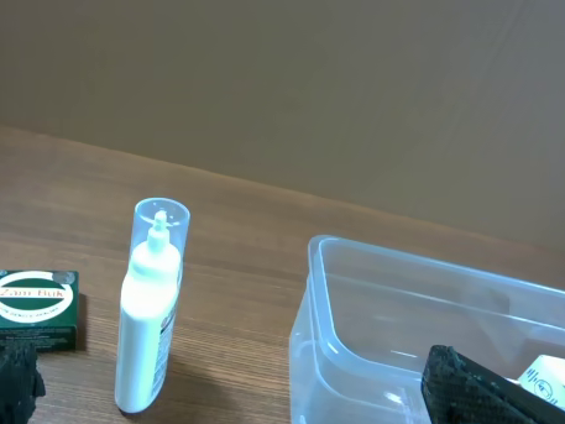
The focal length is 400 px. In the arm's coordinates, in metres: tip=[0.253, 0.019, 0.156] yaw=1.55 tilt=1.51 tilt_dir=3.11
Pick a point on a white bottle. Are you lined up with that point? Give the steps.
White bottle: at (146, 314)
Going straight down, the gripper lands: below the picture
Gap right in the picture ~ -0.028 m
Gap up in the picture ~ 0.091 m
Picture right, in the arm's axes = (cos(yaw), sin(yaw)) = (cos(1.55), sin(1.55)) = (0.021, 1.000)
Picture up, in the arm's axes = (-sin(yaw), cos(yaw)) = (-1.000, 0.021)
Move = gap right * picture right + gap up * picture up = -0.028 * (0.021, 1.000) + 0.091 * (-1.000, 0.021) = (-0.092, -0.026) m
Goal = tip + move = (0.253, 0.019) + (-0.092, -0.026) = (0.161, -0.007) m
Distance to move = sqrt((-0.092)**2 + (-0.026)**2) = 0.096 m
Lined up (within 0.02 m)? 0.096 >= 0.02, so no
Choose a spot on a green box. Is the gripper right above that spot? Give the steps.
Green box: at (26, 308)
Going straight down, the gripper lands: below the picture
Gap right in the picture ~ -0.115 m
Gap up in the picture ~ 0.147 m
Picture right, in the arm's axes = (cos(yaw), sin(yaw)) = (cos(1.55), sin(1.55)) = (0.021, 1.000)
Picture up, in the arm's axes = (-sin(yaw), cos(yaw)) = (-1.000, 0.021)
Move = gap right * picture right + gap up * picture up = -0.115 * (0.021, 1.000) + 0.147 * (-1.000, 0.021) = (-0.149, -0.112) m
Goal = tip + move = (0.253, 0.019) + (-0.149, -0.112) = (0.104, -0.093) m
Distance to move = sqrt((-0.149)**2 + (-0.112)**2) = 0.186 m
Lined up (within 0.02 m)? 0.186 >= 0.02, so no
